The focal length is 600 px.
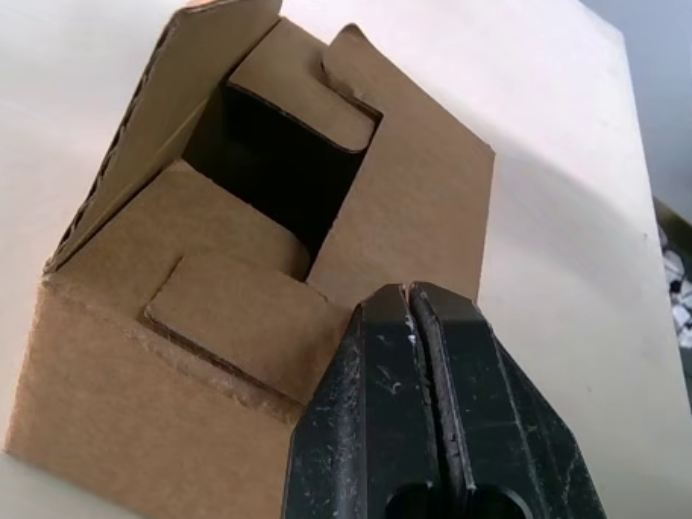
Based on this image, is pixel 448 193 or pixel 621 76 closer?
pixel 448 193

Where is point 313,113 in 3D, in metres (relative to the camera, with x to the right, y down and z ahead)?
(-0.007, -0.033, 0.136)

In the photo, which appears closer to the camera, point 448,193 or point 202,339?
point 202,339

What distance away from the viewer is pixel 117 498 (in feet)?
0.398

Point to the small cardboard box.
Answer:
(246, 273)

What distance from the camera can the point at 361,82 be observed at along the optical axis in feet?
0.497

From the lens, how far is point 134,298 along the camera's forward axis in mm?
89

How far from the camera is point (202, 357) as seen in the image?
90 millimetres

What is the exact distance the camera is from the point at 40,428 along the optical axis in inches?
4.35

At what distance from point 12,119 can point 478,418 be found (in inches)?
6.77

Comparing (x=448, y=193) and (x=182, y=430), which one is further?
(x=448, y=193)

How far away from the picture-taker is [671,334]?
28.5 cm

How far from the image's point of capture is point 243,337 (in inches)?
3.71

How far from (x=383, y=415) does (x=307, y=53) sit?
10.9cm

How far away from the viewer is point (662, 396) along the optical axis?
0.827ft

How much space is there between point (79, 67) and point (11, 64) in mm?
21

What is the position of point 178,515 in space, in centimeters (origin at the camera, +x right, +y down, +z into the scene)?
(-3.4, 5.2, 12.0)
